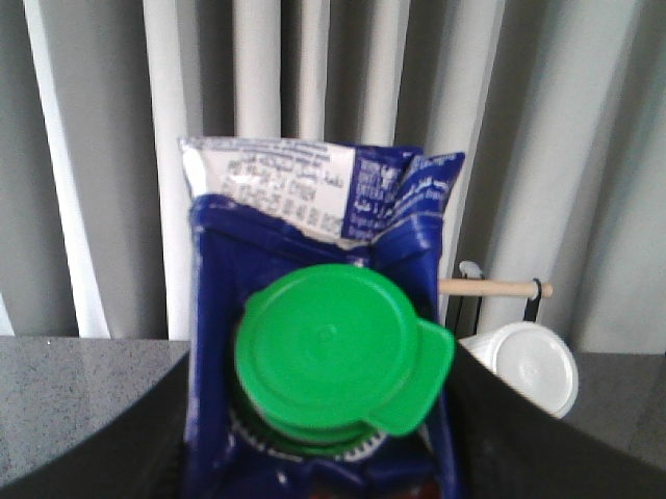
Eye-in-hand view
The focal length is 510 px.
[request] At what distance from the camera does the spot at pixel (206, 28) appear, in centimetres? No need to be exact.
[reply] 50 cm
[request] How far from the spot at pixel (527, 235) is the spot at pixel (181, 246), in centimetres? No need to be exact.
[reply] 39 cm
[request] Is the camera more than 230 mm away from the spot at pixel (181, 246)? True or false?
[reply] true
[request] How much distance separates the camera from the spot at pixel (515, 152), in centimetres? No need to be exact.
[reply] 57 cm
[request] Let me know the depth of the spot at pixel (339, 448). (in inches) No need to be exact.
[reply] 3 in
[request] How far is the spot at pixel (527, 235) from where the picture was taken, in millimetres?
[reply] 582 mm
